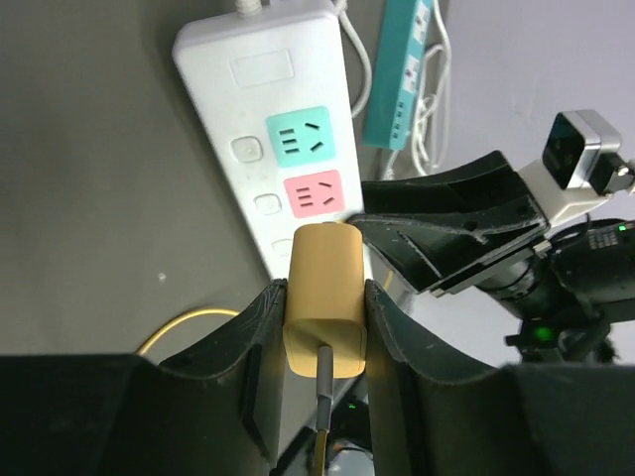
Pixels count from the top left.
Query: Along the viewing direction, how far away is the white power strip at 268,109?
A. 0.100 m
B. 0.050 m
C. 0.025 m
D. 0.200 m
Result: D. 0.200 m
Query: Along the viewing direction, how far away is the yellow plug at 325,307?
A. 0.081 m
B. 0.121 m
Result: B. 0.121 m
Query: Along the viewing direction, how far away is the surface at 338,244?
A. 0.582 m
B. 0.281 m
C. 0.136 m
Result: C. 0.136 m
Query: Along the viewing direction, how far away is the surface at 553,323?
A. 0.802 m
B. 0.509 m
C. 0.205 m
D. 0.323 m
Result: D. 0.323 m
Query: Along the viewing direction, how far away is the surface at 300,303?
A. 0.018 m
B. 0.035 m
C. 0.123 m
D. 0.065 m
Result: C. 0.123 m
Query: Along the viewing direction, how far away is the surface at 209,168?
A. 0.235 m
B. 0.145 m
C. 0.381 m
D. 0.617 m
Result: A. 0.235 m
